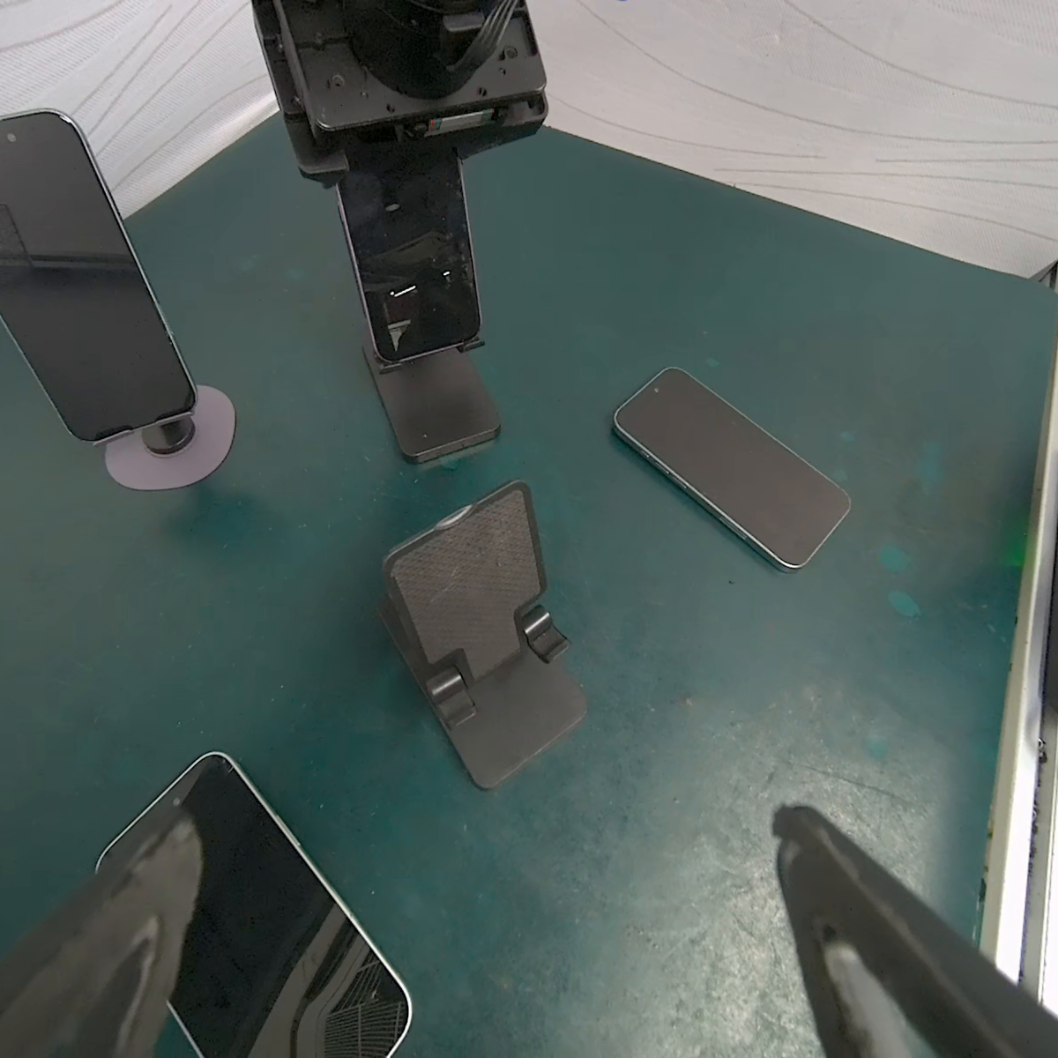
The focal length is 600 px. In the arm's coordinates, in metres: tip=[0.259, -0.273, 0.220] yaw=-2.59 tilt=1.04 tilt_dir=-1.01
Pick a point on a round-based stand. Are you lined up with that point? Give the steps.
Round-based stand: at (146, 472)
Spot straight below the gripper: (483, 899)
Error right in the image ~ -0.221 m
Error up in the image ~ 0.225 m
Image right, in the arm's axes = (cos(yaw), sin(yaw)) = (cos(-2.59), sin(-2.59)) = (-0.852, -0.524)
Image up, in the arm's axes = (-sin(yaw), cos(yaw)) = (0.524, -0.852)
Move = error right * image right + error up * image up = -0.221 * (-0.852, -0.524) + 0.225 * (0.524, -0.852) = (0.306, -0.076) m
Target = tip + move = (0.259, -0.273) + (0.306, -0.076) = (0.565, -0.349) m
Length of the move = sqrt(0.306**2 + (-0.076)**2) = 0.315 m
Lined up (within 0.02 m)? 0.315 >= 0.02, so no
